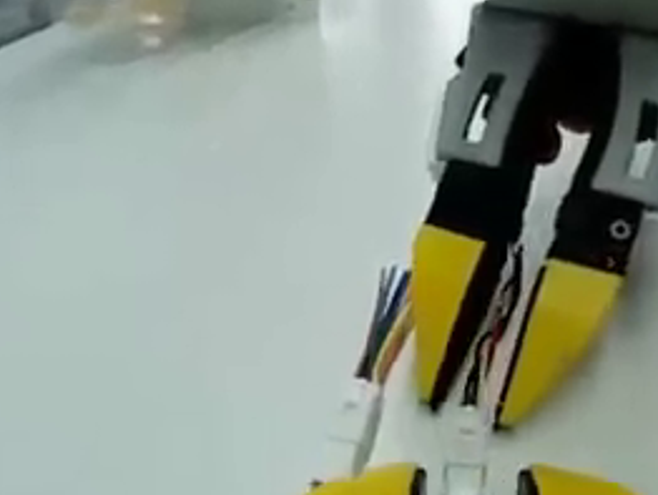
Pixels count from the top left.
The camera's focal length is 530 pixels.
camera depth of point 616,355 ... 15.1 cm
distance between point 182,443 and point 606,131 ... 15.6 cm
depth margin point 249,337 over point 182,443 ... 3.4 cm
point 312,327 range from camera ... 18.3 cm
camera depth of point 337,227 ... 23.4 cm
point 418,51 camera distance ... 46.5 cm
